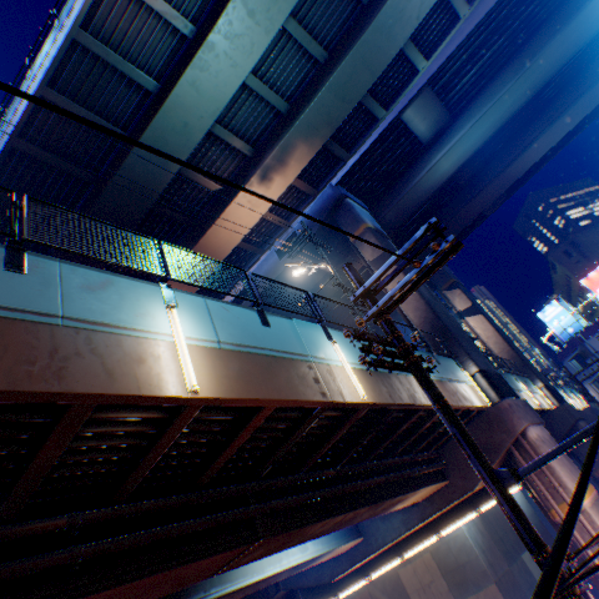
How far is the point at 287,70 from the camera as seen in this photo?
60.4ft

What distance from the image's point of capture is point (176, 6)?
15255 millimetres

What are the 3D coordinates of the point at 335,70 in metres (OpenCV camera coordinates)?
(1.68, -10.58, 17.84)

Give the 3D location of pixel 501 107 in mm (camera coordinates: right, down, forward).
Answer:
(13298, -12628, 24915)

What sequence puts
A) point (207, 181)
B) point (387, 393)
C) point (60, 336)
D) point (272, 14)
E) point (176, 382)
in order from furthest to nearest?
point (207, 181), point (272, 14), point (387, 393), point (176, 382), point (60, 336)

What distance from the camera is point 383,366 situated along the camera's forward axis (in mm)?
5411

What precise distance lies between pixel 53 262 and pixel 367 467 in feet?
38.1

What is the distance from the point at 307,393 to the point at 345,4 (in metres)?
17.4

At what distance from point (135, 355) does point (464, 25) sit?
26.0 meters

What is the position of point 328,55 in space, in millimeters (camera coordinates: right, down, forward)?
(1425, -11575, 18309)

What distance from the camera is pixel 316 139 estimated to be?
2003cm

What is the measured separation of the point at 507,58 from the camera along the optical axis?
24.1m

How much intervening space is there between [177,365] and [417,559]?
94.0ft

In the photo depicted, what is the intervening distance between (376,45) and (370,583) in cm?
3453

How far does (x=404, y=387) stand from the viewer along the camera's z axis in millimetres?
12706

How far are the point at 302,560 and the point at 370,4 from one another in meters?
24.0

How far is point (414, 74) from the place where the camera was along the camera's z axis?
21.3 metres

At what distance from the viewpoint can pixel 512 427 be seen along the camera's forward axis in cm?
1644

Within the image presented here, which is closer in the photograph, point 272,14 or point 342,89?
point 272,14

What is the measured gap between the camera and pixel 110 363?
6091 millimetres

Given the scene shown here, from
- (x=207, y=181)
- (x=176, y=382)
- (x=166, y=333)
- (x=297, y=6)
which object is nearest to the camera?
(x=176, y=382)

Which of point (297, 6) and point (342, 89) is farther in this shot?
point (342, 89)

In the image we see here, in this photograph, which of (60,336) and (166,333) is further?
(166,333)
